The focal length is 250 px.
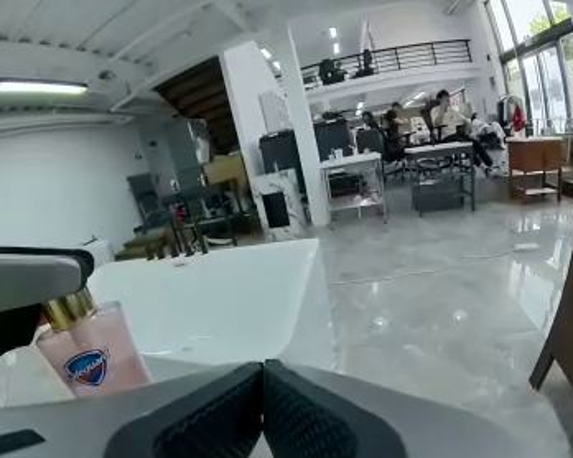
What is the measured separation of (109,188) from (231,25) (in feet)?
11.202

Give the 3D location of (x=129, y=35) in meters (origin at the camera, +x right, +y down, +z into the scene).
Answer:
(-1.726, -2.241, 2.125)

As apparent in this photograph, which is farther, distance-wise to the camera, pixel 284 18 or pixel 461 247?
pixel 284 18

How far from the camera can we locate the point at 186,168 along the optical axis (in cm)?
370.7

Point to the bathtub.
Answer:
[223,295]

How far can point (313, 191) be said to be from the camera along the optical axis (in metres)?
3.146

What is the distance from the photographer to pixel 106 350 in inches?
5.22

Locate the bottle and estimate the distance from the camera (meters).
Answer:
(93, 351), 0.126 meters

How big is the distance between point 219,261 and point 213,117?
412.6 cm

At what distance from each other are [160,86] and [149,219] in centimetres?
247.4

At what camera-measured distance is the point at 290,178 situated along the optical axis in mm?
2832

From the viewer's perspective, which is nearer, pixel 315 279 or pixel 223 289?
pixel 315 279

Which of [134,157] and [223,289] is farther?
[134,157]

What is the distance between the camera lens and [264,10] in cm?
253.7

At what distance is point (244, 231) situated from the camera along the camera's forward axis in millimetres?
3529

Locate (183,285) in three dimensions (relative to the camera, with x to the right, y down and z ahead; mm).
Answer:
(-503, 278, 1140)

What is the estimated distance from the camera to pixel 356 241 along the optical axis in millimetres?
2434

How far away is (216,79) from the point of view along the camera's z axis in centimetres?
368.7

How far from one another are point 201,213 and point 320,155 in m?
1.877
